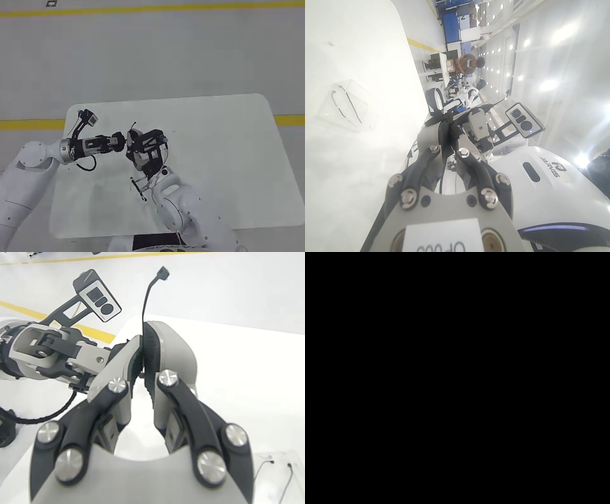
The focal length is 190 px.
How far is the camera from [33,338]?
0.180m

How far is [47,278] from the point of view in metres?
3.024

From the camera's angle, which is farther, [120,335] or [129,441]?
[120,335]

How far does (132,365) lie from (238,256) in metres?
2.189

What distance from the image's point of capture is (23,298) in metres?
2.783

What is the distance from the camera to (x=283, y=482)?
0.319 meters

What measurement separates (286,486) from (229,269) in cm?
186.8

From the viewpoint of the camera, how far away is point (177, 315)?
156.2cm

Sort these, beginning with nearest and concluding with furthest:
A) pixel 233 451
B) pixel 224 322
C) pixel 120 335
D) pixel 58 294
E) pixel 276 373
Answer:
1. pixel 233 451
2. pixel 276 373
3. pixel 120 335
4. pixel 224 322
5. pixel 58 294

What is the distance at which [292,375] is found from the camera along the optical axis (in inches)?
14.98

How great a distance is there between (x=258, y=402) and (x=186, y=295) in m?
1.522

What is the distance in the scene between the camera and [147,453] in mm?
392

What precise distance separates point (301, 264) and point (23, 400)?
2.568 metres

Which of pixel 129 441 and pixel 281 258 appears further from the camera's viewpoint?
pixel 281 258

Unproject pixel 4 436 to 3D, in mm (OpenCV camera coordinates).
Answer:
(-1076, 399, 1431)

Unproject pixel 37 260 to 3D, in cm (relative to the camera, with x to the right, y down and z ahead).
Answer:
(-284.3, -284.7, 388.6)

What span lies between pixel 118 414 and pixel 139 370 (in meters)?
0.036

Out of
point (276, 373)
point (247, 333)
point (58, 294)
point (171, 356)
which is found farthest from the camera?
point (58, 294)

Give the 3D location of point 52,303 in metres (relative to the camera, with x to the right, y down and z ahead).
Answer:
(-1.406, -1.043, 2.373)

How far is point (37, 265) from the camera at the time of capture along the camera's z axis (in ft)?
11.980

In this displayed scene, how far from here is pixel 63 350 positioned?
17.7 centimetres

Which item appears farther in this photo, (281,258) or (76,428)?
(281,258)
